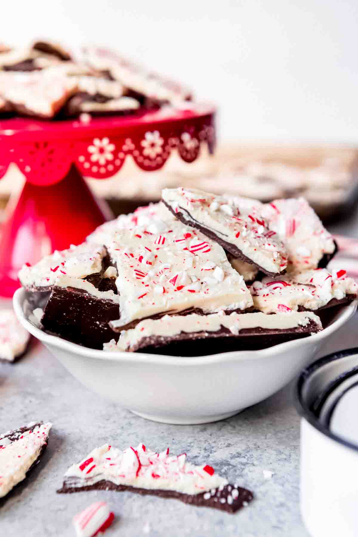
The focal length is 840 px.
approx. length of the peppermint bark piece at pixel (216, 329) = 3.5 inches
